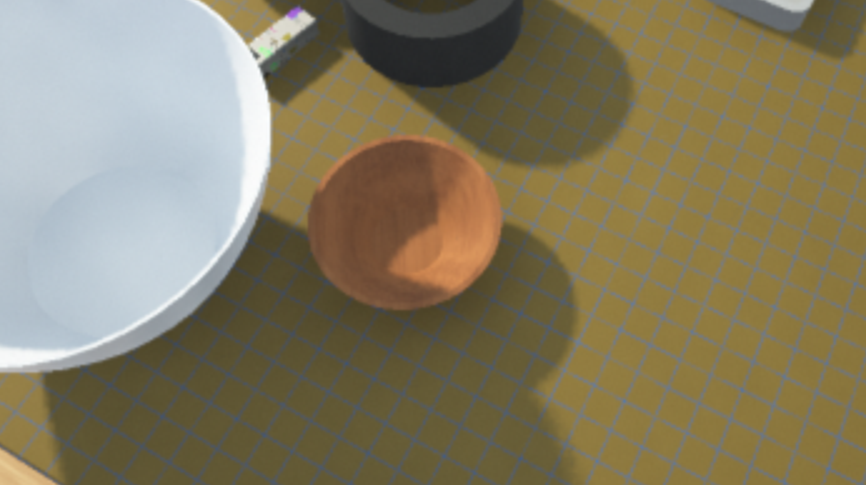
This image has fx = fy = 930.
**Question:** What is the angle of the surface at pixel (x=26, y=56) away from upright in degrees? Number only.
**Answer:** 22

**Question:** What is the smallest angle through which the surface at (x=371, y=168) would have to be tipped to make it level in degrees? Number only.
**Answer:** 46

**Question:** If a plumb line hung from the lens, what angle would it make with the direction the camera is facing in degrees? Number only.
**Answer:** 25

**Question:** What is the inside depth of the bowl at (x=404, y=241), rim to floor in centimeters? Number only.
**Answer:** 2.8

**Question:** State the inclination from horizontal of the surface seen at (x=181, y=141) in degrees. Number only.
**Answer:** 59

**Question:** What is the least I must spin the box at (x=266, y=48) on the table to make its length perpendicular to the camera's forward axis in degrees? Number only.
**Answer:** 46

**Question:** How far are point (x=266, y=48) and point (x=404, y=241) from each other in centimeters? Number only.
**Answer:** 14.6

